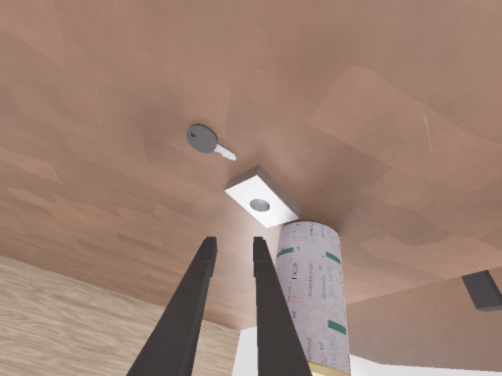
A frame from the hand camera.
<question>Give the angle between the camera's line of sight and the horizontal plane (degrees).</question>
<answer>41</answer>
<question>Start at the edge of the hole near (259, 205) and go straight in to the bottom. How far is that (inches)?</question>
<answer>0.3</answer>
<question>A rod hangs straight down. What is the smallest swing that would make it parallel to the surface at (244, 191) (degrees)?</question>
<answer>90</answer>
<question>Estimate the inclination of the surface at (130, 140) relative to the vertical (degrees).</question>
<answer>90</answer>
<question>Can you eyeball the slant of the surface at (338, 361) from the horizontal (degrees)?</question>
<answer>90</answer>
